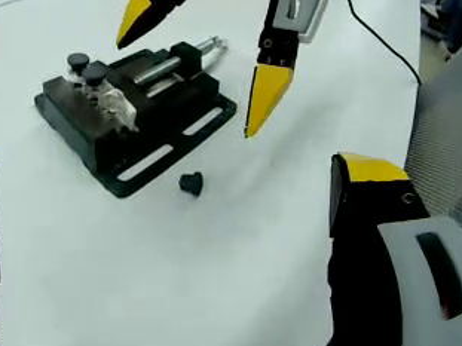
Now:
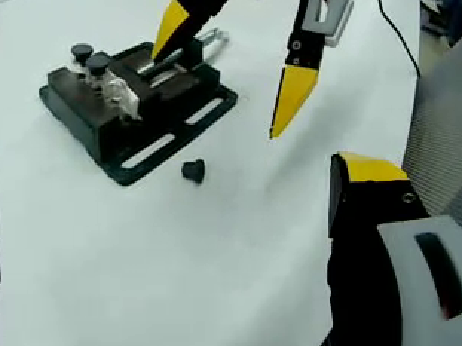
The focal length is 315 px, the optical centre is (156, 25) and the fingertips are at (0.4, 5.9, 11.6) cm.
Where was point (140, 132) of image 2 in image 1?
[137, 144]
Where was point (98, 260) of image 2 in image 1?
[94, 272]
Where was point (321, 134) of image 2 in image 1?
[320, 143]
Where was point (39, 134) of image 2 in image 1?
[35, 143]
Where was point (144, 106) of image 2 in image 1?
[142, 117]
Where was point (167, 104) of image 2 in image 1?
[165, 115]
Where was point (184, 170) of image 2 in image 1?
[182, 182]
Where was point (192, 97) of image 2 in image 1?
[190, 107]
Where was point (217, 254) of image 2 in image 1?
[214, 267]
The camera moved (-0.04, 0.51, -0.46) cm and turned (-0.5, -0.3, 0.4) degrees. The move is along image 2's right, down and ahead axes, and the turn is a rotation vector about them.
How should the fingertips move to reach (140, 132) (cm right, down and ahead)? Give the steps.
Same point in image 1: (137, 144)
Lens distortion: small
With the camera's turn undone = (137, 144) rotated by (0.5, 0.3, -0.4) degrees = (140, 141)
Shift in y = 141 - 132 = 9 px, too small to triangulate
Estimated depth ≈ 24.1 cm
Right of the camera ≈ -1.3 cm
Down from the camera ≈ 8.6 cm
From the fingertips = (right, down, depth) - fingertips = (-1.3, 8.6, 24.1) - (0.4, 5.9, 11.6) = (-1.7, 2.7, 12.5) cm
Between the fingers? no
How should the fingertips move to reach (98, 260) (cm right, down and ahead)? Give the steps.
Same point in image 1: (94, 272)
Lens distortion: too large to triangulate
Estimated depth ≈ 15.3 cm
Right of the camera ≈ -3.6 cm
Down from the camera ≈ 14.6 cm
From the fingertips = (right, down, depth) - fingertips = (-3.6, 14.6, 15.3) - (0.4, 5.9, 11.6) = (-4.0, 8.7, 3.7) cm
Between the fingers? no
